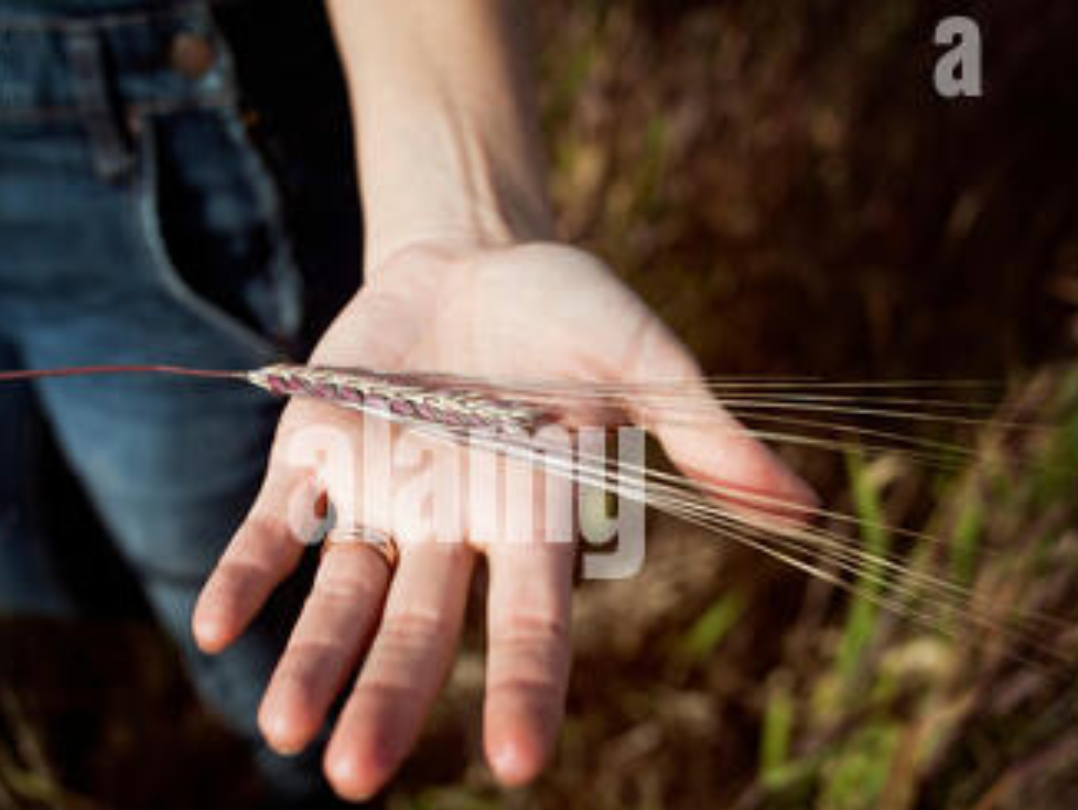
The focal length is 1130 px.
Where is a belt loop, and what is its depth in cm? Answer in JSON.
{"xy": [97, 104], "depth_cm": 39.4}
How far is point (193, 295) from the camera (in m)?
0.424
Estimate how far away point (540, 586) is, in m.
0.355
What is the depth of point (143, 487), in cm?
46.7
